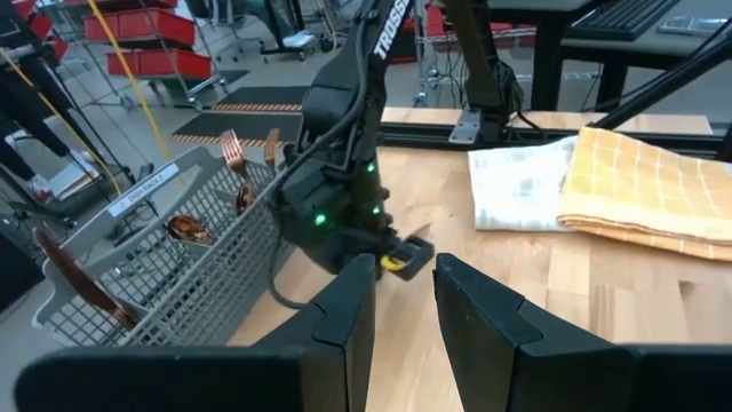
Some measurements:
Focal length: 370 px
Input: Which is the closer of the two, the spot at (315, 242) or the spot at (683, 240)?
Output: The spot at (315, 242) sits closer.
Input: Using depth, how far is the spot at (272, 90) from the spot at (315, 242)?
Output: They're about 144.6 in apart.
Input: Please estimate how far the spot at (683, 240) lies from the spot at (259, 323).
Output: The distance is about 22.5 in.
